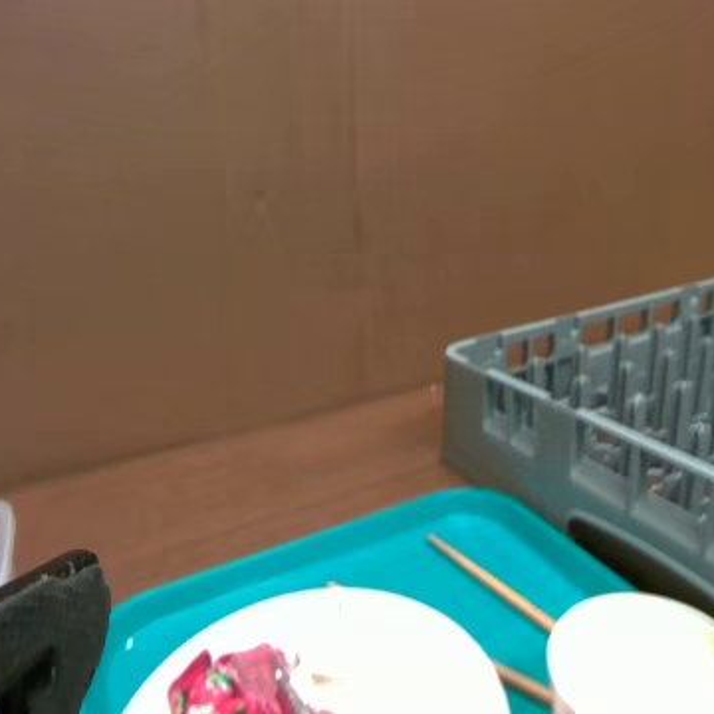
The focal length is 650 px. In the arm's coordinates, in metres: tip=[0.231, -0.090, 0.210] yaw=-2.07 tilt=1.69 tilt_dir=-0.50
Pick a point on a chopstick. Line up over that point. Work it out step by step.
Chopstick: pixel (488, 582)
Going straight down, the gripper lands: below the image
Gap right in the image ≈ 0.040 m
Gap up in the image ≈ 0.265 m
Image right, in the arm's axes = (cos(yaw), sin(yaw)) = (cos(-2.07), sin(-2.07)) = (-0.479, -0.878)
Image up, in the arm's axes = (-sin(yaw), cos(yaw)) = (0.878, -0.479)
Move = gap right × image right + gap up × image up = 0.040 × (-0.479, -0.878) + 0.265 × (0.878, -0.479) = (0.214, -0.162) m
Target = tip + move = (0.231, -0.090) + (0.214, -0.162) = (0.445, -0.252) m
Length of the move = √(0.214² + (-0.162)²) = 0.268 m
Lined up before moving (within 0.02 m)? 0.268 ≥ 0.02, so no
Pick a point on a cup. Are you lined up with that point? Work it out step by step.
Cup: pixel (643, 655)
Going straight down, the gripper lands: below the image
Gap right in the image ≈ 0.091 m
Gap up in the image ≈ 0.134 m
Image right, in the arm's axes = (cos(yaw), sin(yaw)) = (cos(-2.07), sin(-2.07)) = (-0.479, -0.878)
Image up, in the arm's axes = (-sin(yaw), cos(yaw)) = (0.878, -0.479)
Move = gap right × image right + gap up × image up = 0.091 × (-0.479, -0.878) + 0.134 × (0.878, -0.479) = (0.074, -0.144) m
Target = tip + move = (0.231, -0.090) + (0.074, -0.144) = (0.305, -0.234) m
Length of the move = √(0.074² + (-0.144)²) = 0.162 m
Lined up (within 0.02 m)? 0.162 ≥ 0.02, so no
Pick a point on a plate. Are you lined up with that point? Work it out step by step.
Plate: pixel (357, 645)
Going straight down, the gripper lands: below the image
Gap right in the image ≈ -0.039 m
Gap up in the image ≈ 0.212 m
Image right, in the arm's axes = (cos(yaw), sin(yaw)) = (cos(-2.07), sin(-2.07)) = (-0.479, -0.878)
Image up, in the arm's axes = (-sin(yaw), cos(yaw)) = (0.878, -0.479)
Move = gap right × image right + gap up × image up = -0.039 × (-0.479, -0.878) + 0.212 × (0.878, -0.479) = (0.205, -0.067) m
Target = tip + move = (0.231, -0.090) + (0.205, -0.067) = (0.436, -0.157) m
Length of the move = √(0.205² + (-0.067)²) = 0.216 m
Lined up (within 0.02 m)? 0.216 ≥ 0.02, so no
